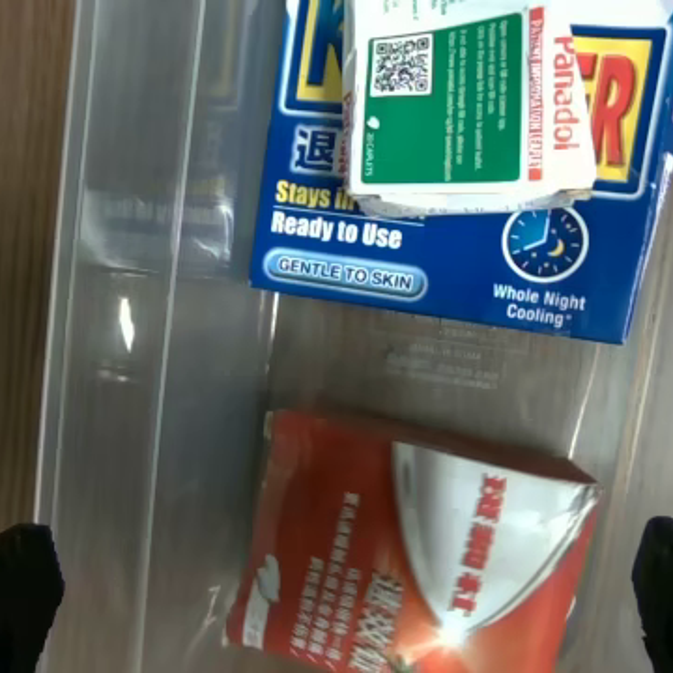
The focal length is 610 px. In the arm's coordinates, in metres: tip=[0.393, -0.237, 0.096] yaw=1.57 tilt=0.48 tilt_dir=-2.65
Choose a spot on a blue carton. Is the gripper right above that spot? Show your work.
Blue carton: pixel (537, 272)
Going straight down, the gripper lands at: (387, 461)
Gap right in the picture ≈ 0.036 m
Gap up in the picture ≈ 0.049 m
Picture right, in the arm's axes = (cos(yaw), sin(yaw)) = (cos(1.57), sin(1.57)) = (0.001, 1.000)
Picture up, in the arm's axes = (-sin(yaw), cos(yaw)) = (-1.000, 0.001)
Move = gap right × picture right + gap up × picture up = 0.036 × (0.001, 1.000) + 0.049 × (-1.000, 0.001) = (-0.049, 0.036) m
New position = tip + move = (0.393, -0.237) + (-0.049, 0.036) = (0.344, -0.201) m
Distance to move = √((-0.049)² + 0.036²) = 0.061 m
Lined up (within 0.02 m)? 0.061 ≥ 0.02, so no
